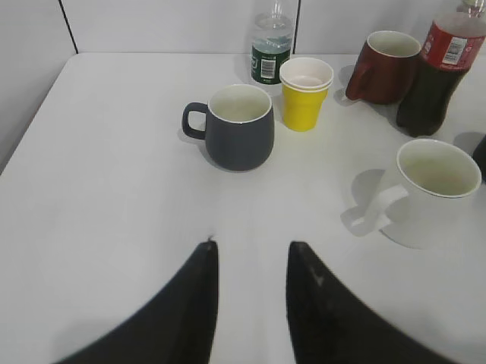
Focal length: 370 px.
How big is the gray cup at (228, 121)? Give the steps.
Physical size ≈ 10.8 cm
Edges: (228, 86), (228, 170)
Apparent size = 170 - 86 = 84 px
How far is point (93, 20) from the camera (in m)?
0.648
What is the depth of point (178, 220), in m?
0.429
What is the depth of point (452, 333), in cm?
34.6
